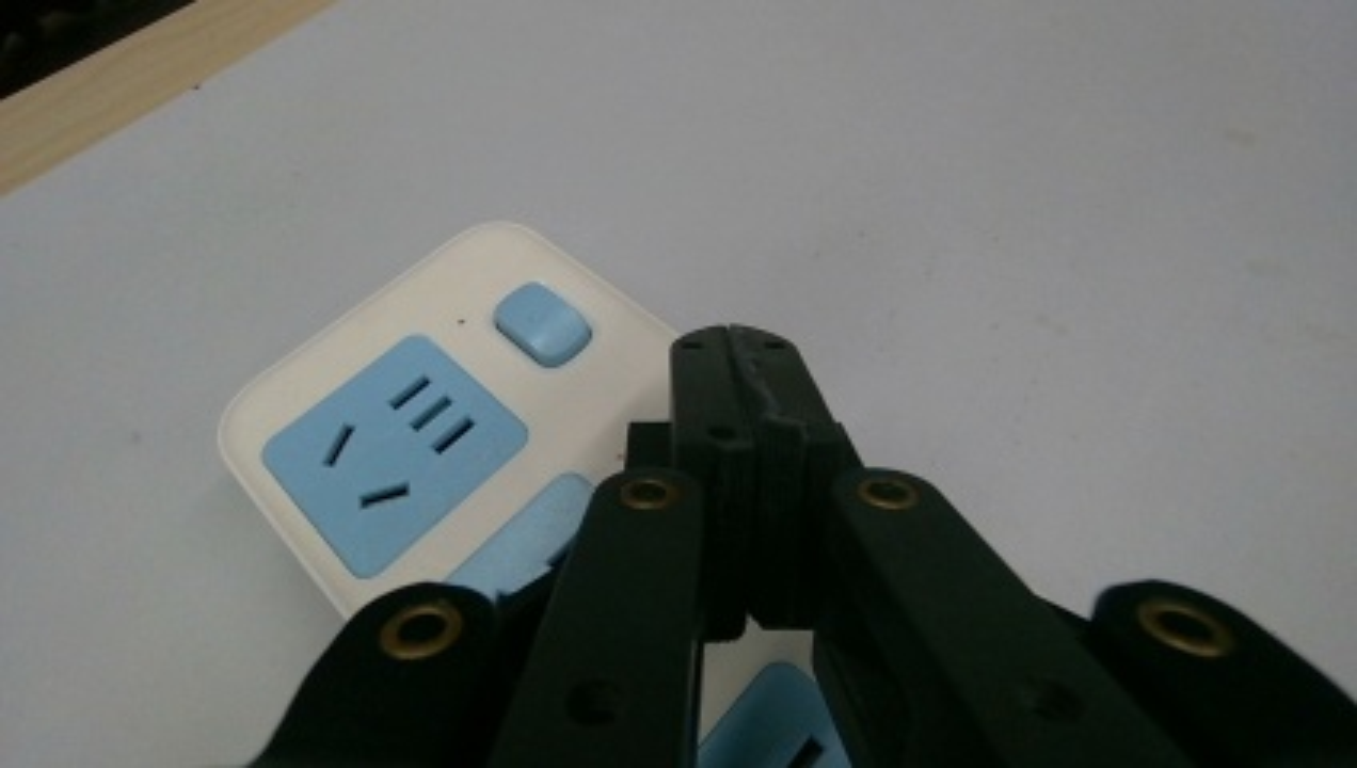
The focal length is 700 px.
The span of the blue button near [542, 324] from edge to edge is 12mm.
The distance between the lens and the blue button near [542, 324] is 125mm.
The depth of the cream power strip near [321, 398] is 121mm.
